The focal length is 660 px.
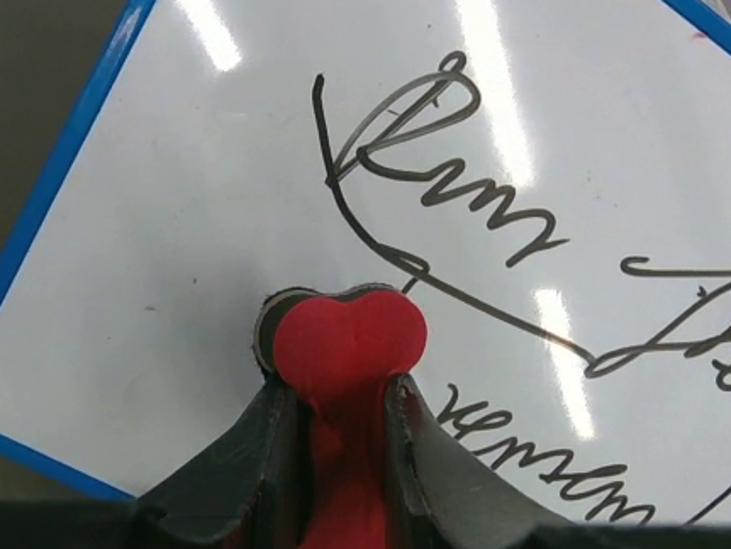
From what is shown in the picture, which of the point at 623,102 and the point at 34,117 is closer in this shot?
the point at 623,102

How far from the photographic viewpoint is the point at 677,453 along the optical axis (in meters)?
0.22

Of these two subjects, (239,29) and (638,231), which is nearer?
(239,29)

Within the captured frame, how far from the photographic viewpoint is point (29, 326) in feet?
0.56

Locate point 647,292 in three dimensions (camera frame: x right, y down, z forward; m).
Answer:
(0.085, 0.006, 0.203)

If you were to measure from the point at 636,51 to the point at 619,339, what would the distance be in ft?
0.28

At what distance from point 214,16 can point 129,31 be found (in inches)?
0.79

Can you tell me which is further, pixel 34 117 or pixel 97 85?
pixel 34 117

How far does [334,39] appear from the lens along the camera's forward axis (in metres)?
0.17

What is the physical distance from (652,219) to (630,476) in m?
0.09

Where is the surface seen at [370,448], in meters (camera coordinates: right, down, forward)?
(0.001, 0.034, 0.130)

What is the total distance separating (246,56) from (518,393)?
12.5cm

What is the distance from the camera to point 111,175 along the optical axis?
0.532 ft

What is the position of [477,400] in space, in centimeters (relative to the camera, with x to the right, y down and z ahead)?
(3.4, 3.9, 20.3)

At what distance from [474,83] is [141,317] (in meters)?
0.11

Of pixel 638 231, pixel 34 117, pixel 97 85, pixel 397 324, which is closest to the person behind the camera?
pixel 397 324

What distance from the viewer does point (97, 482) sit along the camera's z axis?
188 millimetres

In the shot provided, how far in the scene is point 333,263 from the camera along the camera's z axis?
18.1 centimetres

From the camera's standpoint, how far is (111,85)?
6.25 inches

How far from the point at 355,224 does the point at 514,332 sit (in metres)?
0.06

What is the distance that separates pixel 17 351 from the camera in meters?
0.17

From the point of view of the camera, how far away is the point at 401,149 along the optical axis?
0.18 meters

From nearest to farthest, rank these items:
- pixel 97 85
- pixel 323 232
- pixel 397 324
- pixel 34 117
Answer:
pixel 397 324, pixel 97 85, pixel 323 232, pixel 34 117
